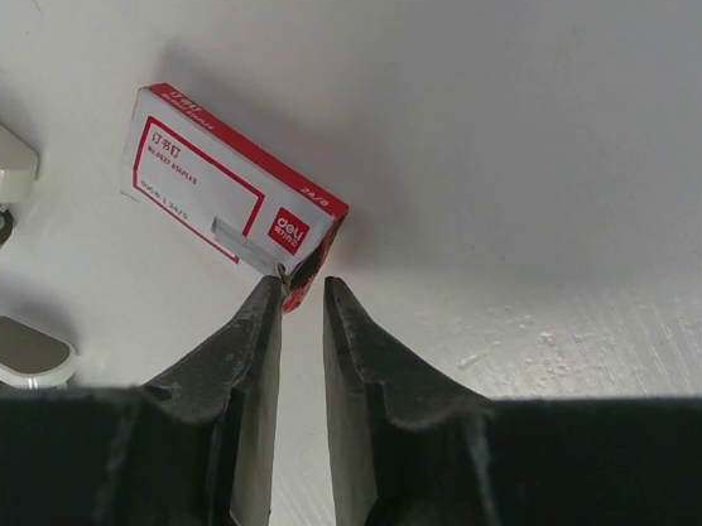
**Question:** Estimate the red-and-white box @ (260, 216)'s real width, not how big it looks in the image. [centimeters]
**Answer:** 3.4 centimetres.

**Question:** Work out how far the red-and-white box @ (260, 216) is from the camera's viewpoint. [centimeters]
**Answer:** 15.0 centimetres.

